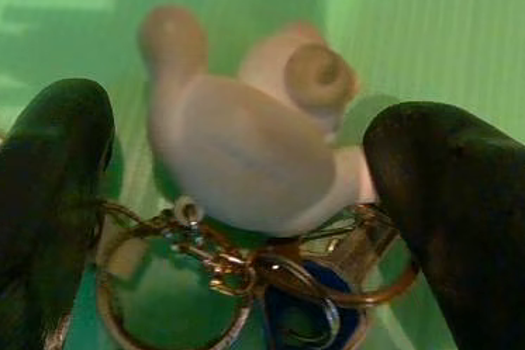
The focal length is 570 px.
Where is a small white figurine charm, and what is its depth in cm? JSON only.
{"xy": [241, 142], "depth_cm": 9.3}
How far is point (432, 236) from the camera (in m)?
0.082
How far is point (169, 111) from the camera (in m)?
0.092
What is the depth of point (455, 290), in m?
0.077
